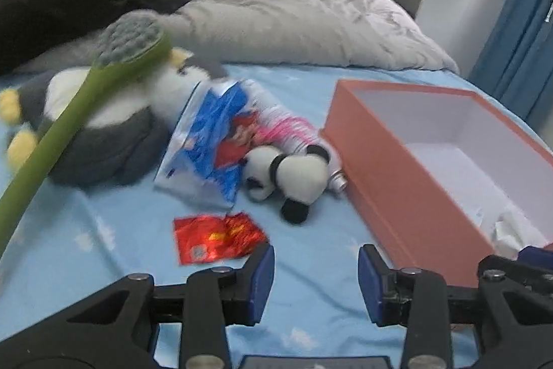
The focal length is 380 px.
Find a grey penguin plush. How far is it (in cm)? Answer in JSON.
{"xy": [117, 131], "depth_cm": 37.9}
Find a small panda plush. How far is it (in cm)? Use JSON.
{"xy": [288, 177], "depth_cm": 42.7}
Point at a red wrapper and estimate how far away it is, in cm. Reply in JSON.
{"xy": [217, 237], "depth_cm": 38.9}
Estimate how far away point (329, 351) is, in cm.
31.4
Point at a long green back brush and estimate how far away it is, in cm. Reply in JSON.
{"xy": [46, 151], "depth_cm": 30.4}
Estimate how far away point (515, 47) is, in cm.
225.2
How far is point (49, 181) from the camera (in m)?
0.36
